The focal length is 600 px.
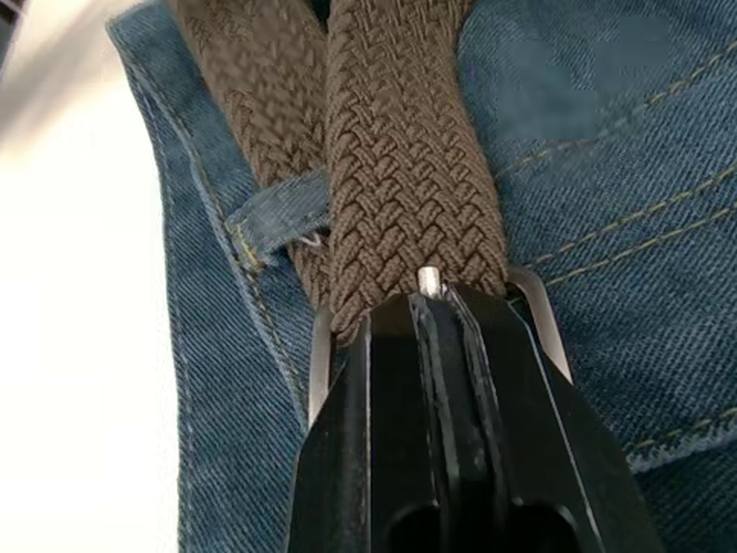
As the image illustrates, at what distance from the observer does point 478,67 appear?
13.0 cm

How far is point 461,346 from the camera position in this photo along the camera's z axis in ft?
0.237

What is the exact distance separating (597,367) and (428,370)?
0.036 m

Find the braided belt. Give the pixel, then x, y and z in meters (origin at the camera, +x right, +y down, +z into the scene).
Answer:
(408, 155), at (0.007, -0.022, 0.106)

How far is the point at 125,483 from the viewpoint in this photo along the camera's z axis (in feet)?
0.470

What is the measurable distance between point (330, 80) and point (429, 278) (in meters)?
0.050

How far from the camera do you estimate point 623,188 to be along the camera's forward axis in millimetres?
102

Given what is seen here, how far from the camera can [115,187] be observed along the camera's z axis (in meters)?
0.215

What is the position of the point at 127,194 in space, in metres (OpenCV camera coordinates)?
(-0.082, -0.028, 0.208)

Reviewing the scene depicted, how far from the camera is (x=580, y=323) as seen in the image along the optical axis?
0.095 m

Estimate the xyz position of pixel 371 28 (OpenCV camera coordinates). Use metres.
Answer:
(0.001, -0.050, 0.120)

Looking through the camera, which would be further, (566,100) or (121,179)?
(121,179)

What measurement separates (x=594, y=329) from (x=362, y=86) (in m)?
0.061

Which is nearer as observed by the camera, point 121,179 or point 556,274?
point 556,274

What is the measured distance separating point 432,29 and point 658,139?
53 mm

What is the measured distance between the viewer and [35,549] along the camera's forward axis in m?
0.152

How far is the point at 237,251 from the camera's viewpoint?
0.125m

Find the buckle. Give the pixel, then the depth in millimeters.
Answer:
[537, 310], 91 millimeters

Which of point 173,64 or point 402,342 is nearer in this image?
point 402,342
